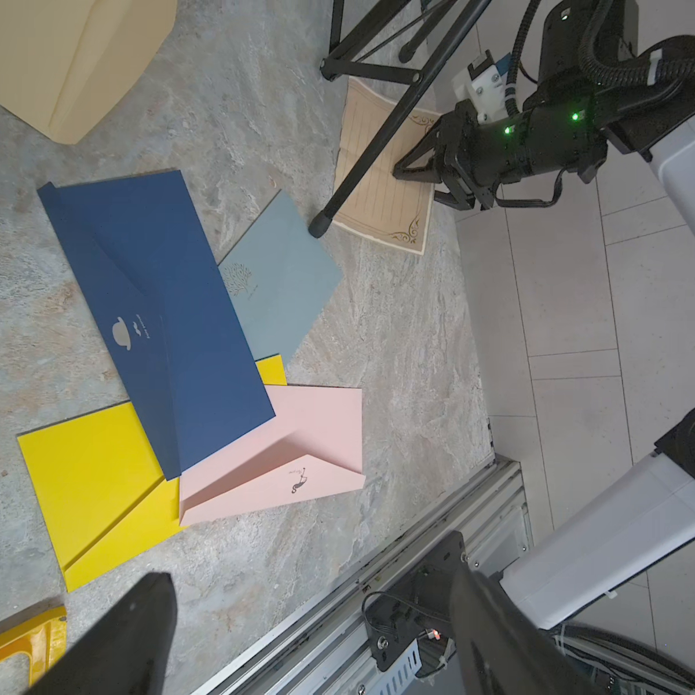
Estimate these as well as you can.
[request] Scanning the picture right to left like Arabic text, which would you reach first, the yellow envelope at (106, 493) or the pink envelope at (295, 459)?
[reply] the pink envelope
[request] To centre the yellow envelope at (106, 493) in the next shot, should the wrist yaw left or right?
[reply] left
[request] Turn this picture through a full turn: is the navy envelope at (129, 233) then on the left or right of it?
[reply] left
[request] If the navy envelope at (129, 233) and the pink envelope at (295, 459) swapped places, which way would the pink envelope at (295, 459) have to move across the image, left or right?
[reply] left
